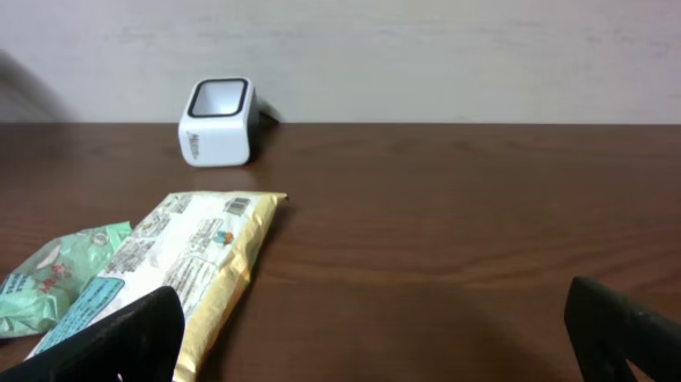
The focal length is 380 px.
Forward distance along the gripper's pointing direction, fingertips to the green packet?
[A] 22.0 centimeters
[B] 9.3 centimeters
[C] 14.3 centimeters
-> [C] 14.3 centimeters
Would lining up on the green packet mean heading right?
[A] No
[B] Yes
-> [A] No
